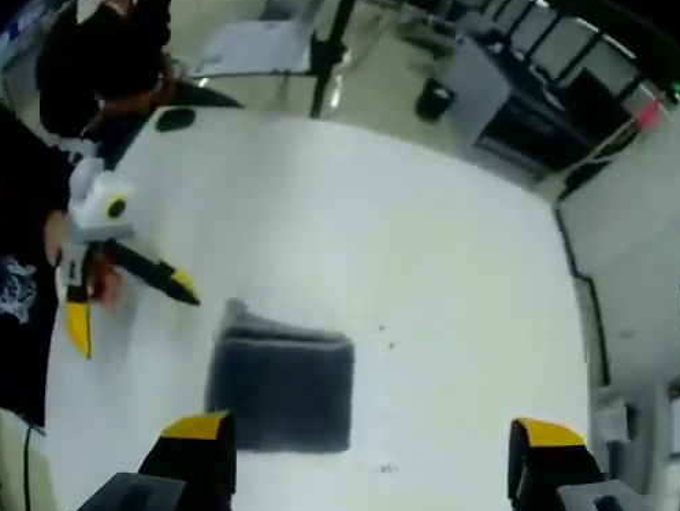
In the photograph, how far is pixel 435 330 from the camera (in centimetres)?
47.4

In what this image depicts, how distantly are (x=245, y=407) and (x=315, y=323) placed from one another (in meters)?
0.17

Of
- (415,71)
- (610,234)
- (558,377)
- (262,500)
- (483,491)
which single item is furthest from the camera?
(415,71)

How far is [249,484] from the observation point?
0.30 metres

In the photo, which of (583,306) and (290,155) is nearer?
(290,155)

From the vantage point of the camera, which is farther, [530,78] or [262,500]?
[530,78]

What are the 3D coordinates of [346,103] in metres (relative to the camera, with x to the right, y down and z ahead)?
(0.031, -1.169, 2.009)

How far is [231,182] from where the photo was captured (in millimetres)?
520

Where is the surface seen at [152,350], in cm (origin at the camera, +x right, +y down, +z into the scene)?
(-28.8, 13.2, 35.6)

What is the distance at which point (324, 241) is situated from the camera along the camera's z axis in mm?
505

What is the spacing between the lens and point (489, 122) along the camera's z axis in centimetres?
176.5

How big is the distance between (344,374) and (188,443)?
0.29 meters

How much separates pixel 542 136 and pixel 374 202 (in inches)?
81.04

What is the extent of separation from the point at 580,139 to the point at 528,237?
1.93 meters

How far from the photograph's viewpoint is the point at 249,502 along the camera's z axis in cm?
28.6

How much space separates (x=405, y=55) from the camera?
2.85 meters

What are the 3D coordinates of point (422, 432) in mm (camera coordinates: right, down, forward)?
(128, 279, 386)

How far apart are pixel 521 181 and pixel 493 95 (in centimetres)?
84.5

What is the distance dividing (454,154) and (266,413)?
2211mm

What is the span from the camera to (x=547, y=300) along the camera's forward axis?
0.58 metres

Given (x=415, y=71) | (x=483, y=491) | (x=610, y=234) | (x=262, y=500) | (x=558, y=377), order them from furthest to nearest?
(x=415, y=71) → (x=610, y=234) → (x=558, y=377) → (x=483, y=491) → (x=262, y=500)

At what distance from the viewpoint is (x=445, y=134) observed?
2.13 metres

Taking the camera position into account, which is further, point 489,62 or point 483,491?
point 489,62
